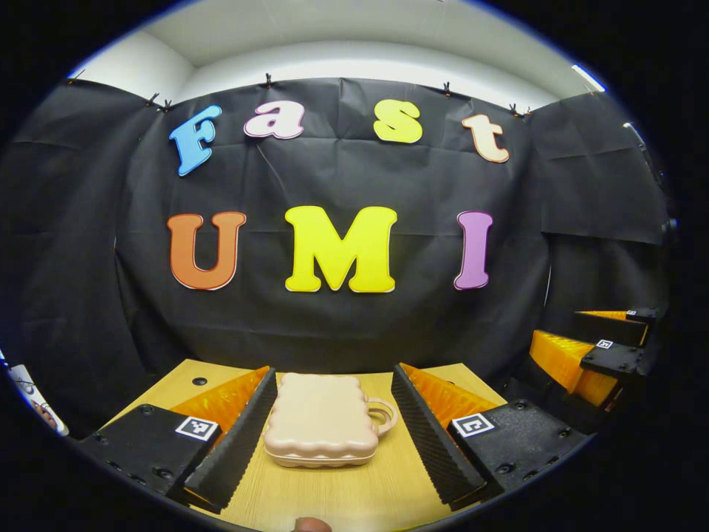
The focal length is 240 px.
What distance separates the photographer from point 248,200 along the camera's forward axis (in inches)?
25.41

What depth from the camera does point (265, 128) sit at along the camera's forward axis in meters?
0.630

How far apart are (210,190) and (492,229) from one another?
96.8cm

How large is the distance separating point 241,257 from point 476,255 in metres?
0.751

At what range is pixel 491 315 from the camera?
746mm

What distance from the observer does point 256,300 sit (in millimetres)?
650

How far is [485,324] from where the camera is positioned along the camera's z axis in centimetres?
74.8

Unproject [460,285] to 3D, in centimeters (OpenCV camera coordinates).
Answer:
(34.6, 7.1, 70.7)

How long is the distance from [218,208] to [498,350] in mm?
1161

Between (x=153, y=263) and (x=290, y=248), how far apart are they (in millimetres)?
507

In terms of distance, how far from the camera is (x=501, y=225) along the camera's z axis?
0.718 metres

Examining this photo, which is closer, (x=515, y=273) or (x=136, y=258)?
(x=136, y=258)

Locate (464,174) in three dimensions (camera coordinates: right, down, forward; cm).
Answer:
(39.2, -36.3, 70.0)

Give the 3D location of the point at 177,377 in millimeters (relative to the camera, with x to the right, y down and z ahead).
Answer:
(-556, 405, 507)

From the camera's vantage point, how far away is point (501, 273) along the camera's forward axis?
73.6 cm

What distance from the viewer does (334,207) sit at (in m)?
0.668

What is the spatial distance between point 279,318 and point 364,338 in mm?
267

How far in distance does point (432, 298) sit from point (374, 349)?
0.847ft

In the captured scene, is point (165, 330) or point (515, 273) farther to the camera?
point (515, 273)

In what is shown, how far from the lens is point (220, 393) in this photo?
0.301 feet
